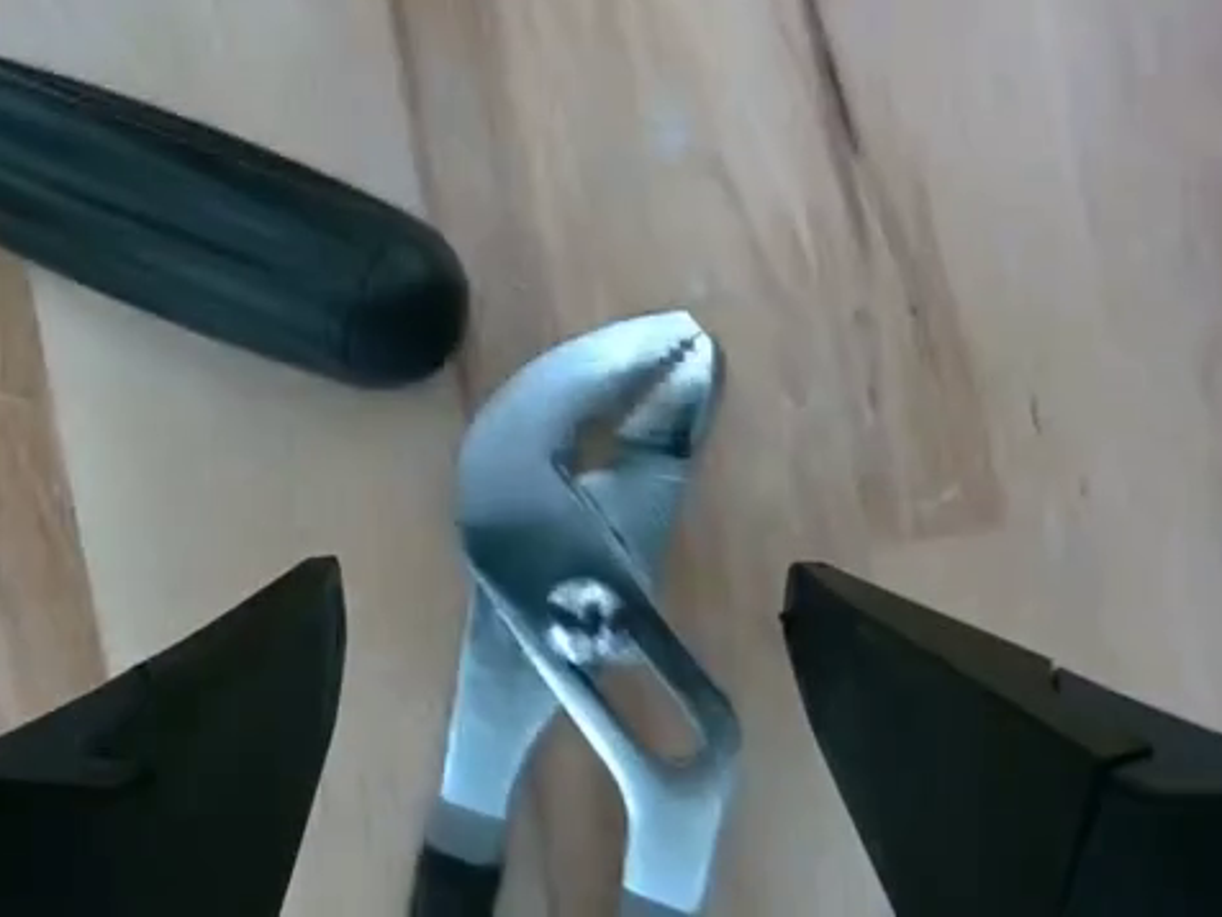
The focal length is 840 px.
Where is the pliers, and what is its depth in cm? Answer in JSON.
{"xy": [581, 548], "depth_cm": 13.1}
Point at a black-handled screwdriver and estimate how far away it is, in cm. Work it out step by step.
Pixel: (103, 201)
Opposite edges: (27, 258), (94, 86)
Size in the image = sqrt((94 - 27)**2 + (258 - 86)**2) = 185 px
Actual size ~ 2.7 cm
Distance = focal length * actual size / size in the image = 840 * 2.7 / 185 = 12.3 cm
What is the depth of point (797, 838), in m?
0.135
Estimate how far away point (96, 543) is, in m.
0.141
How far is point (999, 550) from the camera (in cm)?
13.3
